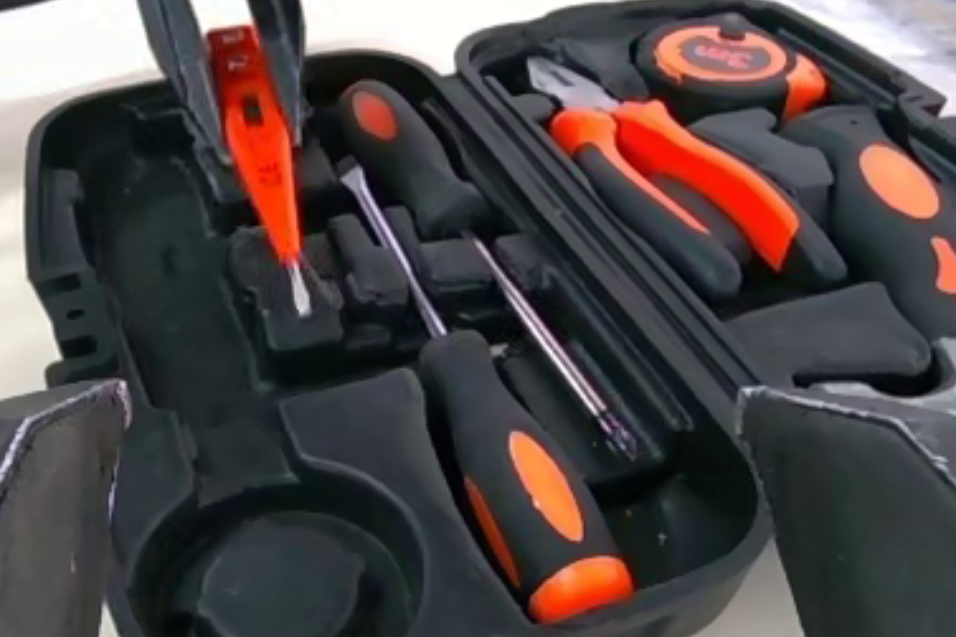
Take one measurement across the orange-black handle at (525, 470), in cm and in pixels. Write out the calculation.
Actual size ≈ 2.3 cm
Edge pixels: (471, 500), (560, 452)
Size in pixels = √((560 - 471)² + (500 - 452)²) = 101 px
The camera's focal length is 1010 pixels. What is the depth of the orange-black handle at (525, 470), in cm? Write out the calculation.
Depth = focal length × actual size / size in pixels = 1010 × 2.3 / 101 = 23.0 cm
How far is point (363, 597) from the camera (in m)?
0.206
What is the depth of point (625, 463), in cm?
23.5
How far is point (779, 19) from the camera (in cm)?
38.2
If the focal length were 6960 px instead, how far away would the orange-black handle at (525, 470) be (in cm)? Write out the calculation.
Depth = focal length × actual size / size in pixels = 6960 × 2.3 / 101 = 158.5 cm
